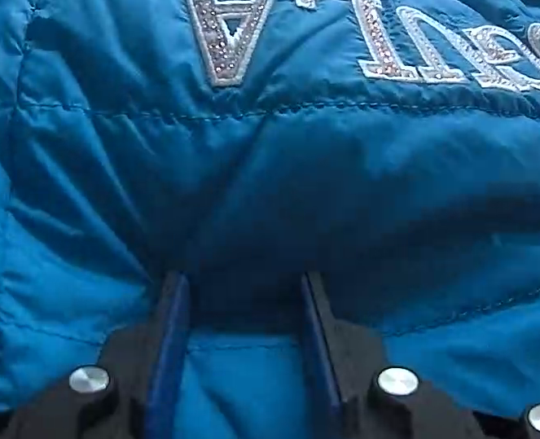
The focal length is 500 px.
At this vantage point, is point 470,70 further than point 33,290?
Yes

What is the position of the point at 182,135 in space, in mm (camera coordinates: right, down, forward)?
(-21, -20, 120)

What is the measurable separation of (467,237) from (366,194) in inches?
1.32

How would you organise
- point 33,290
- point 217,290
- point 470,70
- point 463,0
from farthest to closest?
point 463,0 → point 470,70 → point 217,290 → point 33,290

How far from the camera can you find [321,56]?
13.5cm

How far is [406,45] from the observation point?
150 millimetres

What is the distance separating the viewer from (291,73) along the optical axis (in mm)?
130

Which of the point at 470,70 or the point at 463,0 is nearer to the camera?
the point at 470,70

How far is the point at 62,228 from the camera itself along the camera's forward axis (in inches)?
4.28

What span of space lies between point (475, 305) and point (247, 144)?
75 mm

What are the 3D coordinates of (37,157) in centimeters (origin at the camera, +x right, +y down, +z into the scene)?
(-5.6, -1.4, 11.1)

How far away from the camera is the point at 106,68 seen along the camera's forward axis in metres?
0.123

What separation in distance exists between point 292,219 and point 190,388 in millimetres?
47

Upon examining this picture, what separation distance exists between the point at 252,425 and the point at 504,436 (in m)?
0.052

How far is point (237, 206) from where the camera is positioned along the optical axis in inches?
4.65

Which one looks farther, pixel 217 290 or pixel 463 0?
pixel 463 0

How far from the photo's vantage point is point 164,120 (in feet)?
0.394

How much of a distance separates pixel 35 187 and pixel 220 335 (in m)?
0.057

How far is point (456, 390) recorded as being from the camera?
0.372 ft

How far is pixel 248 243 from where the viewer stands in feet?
0.393

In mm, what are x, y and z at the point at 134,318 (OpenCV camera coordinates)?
(-30, 23, 108)

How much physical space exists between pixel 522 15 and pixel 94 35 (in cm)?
19.1

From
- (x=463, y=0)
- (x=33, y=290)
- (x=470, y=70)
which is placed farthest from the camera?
(x=463, y=0)
